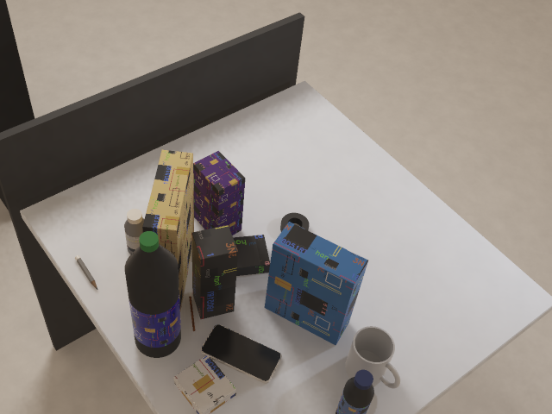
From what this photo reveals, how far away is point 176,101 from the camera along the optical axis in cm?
165.8

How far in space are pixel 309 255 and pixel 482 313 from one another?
1.431 feet

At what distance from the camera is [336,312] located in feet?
4.194

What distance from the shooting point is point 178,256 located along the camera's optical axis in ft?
4.086

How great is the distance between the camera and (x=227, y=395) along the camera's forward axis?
124.5cm

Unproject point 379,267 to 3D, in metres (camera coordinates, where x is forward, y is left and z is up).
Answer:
(1.485, -0.217, -0.128)

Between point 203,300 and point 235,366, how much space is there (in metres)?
0.137

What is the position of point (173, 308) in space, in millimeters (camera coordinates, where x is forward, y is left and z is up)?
(1211, 177, -175)

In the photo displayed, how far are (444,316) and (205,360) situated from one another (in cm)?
49.1

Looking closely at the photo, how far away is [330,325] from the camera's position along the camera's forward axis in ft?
4.323

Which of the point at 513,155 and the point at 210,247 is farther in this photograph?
the point at 513,155

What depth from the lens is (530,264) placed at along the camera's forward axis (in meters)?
2.395

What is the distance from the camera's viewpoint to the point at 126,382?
6.556 ft

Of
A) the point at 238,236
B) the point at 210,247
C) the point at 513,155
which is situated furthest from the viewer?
the point at 513,155

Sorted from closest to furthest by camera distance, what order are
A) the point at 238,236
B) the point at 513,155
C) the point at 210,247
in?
the point at 210,247, the point at 238,236, the point at 513,155

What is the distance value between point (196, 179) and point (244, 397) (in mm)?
441

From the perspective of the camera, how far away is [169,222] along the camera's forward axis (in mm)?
1181

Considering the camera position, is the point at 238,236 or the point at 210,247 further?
the point at 238,236

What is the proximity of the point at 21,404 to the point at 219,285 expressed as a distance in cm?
96.2

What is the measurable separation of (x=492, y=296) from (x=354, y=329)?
1.017ft

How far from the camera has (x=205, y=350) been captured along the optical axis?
131.8 centimetres

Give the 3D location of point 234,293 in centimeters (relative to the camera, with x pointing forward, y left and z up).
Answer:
(133.5, 8.0, -16.5)
